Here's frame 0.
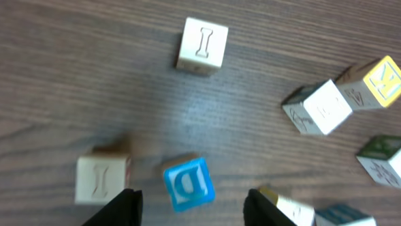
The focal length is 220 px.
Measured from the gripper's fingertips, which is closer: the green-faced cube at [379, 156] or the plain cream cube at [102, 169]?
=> the plain cream cube
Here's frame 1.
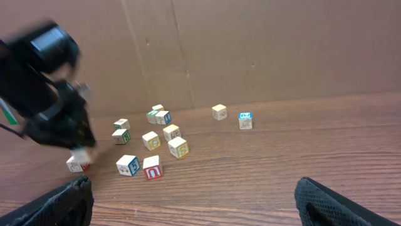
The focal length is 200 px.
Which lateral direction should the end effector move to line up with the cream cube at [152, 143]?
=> left
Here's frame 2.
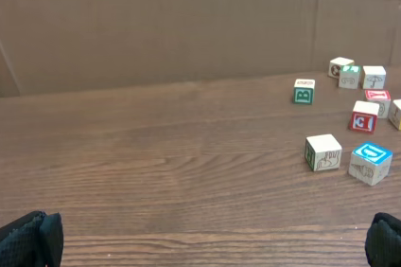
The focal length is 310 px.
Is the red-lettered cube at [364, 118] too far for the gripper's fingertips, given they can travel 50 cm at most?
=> nope
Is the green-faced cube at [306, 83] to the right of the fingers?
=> yep
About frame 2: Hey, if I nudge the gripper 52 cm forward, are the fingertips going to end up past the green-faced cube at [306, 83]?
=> yep
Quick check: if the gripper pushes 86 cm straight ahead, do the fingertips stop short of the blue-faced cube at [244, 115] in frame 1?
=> nope
